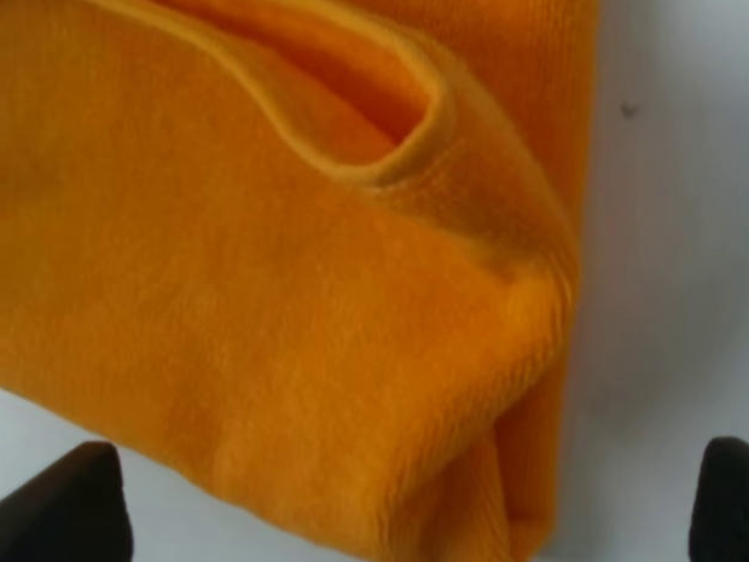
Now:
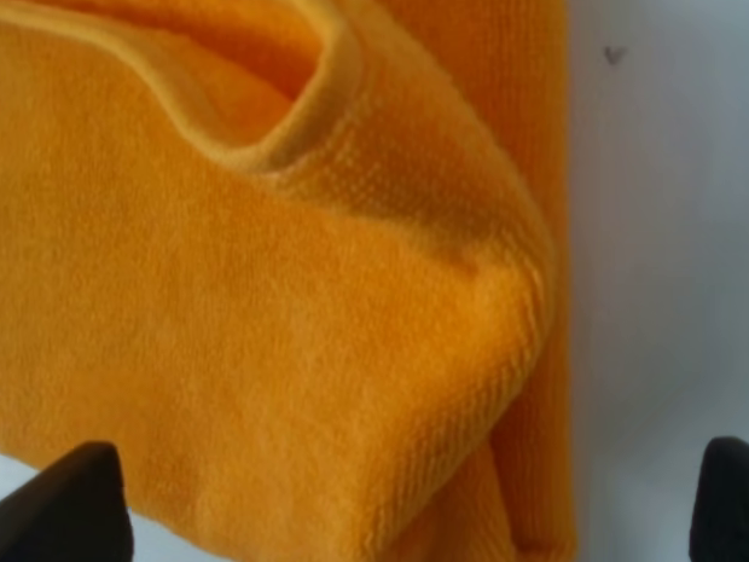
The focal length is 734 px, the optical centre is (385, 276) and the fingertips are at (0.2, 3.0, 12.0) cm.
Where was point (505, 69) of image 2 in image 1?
[544, 114]
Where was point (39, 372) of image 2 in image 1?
[68, 320]
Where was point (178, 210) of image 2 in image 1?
[233, 192]
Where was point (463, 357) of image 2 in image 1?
[494, 348]
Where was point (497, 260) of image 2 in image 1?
[536, 273]
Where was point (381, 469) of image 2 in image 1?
[410, 435]
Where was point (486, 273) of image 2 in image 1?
[522, 282]
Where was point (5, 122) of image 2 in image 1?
[63, 90]
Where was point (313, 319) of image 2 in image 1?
[353, 301]
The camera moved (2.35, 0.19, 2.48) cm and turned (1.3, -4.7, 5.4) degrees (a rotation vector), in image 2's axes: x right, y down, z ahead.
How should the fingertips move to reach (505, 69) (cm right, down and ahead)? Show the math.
Match in image 1: (544, 114)
Lens distortion: small
Corrected for the turn = (544, 114) rotated by (-1.3, 4.7, -5.4) degrees = (592, 111)
Parallax in x = 592 - 505 = 87 px
Pixels from centre = 592 - 385 = 207 px
Depth = (focal length * move right - pixels from centre * move ahead) / parallax = (734 * 2.35 - 207 * 2.48) / 87 = (1724.9 - 513.36) / 87 = 1211.54 / 87 = 13.9 cm
Right of the camera = (x - centre x) * depth / focal length = (505 - 385) * 13.9 / 734 = 2.3 cm
Down from the camera = (y - centre y) * depth / focal length = (69 - 276) * 13.9 / 734 = -3.9 cm
Offset = (right, down, depth) - fingertips = (2.3, -3.9, 13.9) - (0.2, 3.0, 12.0) = (2.1, -6.9, 1.9) cm
Between the fingers? no
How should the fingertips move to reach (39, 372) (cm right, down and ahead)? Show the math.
Match in image 1: (68, 320)
Lens distortion: small
Corrected for the turn = (68, 320) rotated by (-1.3, 4.7, -5.4) degrees = (143, 361)
Parallax in x = 143 - 39 = 104 px
Pixels from centre = 143 - 385 = -242 px
Depth = (focal length * move right - pixels from centre * move ahead) / parallax = (734 * 2.35 - (-242) * 2.48) / 104 = (1724.9 - (-600.16)) / 104 = 2325.06 / 104 = 22.4 cm
Right of the camera = (x - centre x) * depth / focal length = (39 - 385) * 22.4 / 734 = -10.6 cm
Down from the camera = (y - centre y) * depth / focal length = (372 - 276) * 22.4 / 734 = 2.9 cm
Offset = (right, down, depth) - fingertips = (-10.6, 2.9, 22.4) - (0.2, 3.0, 12.0) = (-10.8, -0.1, 10.4) cm
Between the fingers? no
